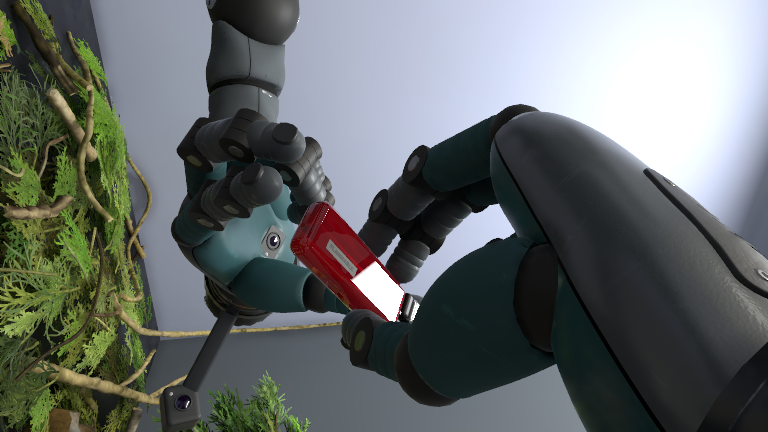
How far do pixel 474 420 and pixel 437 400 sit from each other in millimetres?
864

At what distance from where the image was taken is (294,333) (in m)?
1.118

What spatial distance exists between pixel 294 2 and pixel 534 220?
397 mm

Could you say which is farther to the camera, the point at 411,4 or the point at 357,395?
the point at 357,395

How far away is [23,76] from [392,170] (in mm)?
628

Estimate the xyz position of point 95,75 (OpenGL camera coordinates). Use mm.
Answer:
(-456, 222, -770)

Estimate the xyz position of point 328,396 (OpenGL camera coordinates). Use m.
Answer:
(-0.108, -0.352, -0.950)

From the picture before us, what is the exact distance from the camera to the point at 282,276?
265 mm

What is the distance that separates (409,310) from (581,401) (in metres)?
0.130

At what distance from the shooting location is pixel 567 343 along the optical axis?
3.32 inches

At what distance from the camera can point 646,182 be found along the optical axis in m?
0.100

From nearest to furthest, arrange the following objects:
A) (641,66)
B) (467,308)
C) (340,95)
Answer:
(467,308), (340,95), (641,66)

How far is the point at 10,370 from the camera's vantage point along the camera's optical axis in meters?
0.428

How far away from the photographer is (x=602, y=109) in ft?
3.427

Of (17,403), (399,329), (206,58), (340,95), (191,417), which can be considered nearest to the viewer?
(399,329)

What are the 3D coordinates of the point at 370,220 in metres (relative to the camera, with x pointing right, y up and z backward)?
(-0.005, -0.002, -0.194)

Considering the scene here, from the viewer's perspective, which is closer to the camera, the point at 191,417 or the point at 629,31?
the point at 191,417

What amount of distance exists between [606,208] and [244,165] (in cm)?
18.5

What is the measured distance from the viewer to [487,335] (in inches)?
3.93

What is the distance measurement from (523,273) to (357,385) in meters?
0.944

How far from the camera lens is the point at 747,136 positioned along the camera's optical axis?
45.10 inches

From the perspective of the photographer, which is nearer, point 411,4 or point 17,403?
point 17,403

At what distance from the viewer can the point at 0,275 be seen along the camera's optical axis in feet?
1.401
